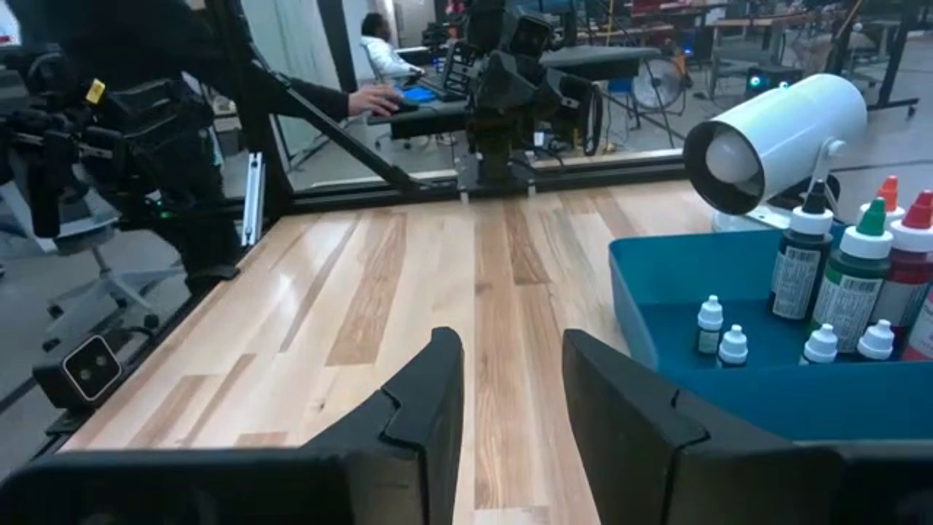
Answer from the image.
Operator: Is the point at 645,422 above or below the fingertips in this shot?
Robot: In the shot, the point at 645,422 is below the fingertips.
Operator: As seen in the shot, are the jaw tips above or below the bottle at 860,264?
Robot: The jaw tips appear below the bottle at 860,264 in the shot.
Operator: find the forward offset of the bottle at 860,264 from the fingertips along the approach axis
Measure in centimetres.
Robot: The bottle at 860,264: 21.2 cm.
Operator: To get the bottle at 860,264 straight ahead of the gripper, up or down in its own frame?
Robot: It's down in the gripper's frame.
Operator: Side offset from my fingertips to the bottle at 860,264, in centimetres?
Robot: Looks like 26.6 cm right.
